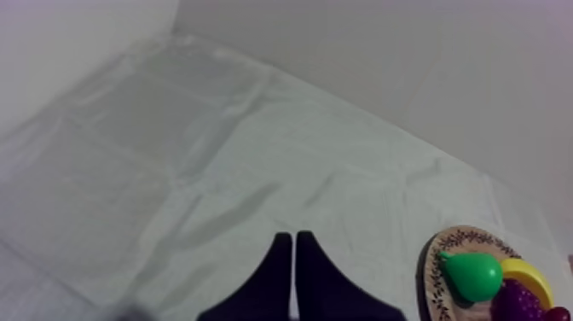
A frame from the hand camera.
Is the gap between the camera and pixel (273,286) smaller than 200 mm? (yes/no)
Yes.

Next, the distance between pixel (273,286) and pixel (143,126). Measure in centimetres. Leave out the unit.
40.7

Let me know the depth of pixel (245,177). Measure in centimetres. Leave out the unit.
41.8

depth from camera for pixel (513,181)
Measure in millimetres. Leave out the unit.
664

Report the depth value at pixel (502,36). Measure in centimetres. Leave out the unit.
53.1

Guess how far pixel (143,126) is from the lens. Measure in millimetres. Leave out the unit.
429

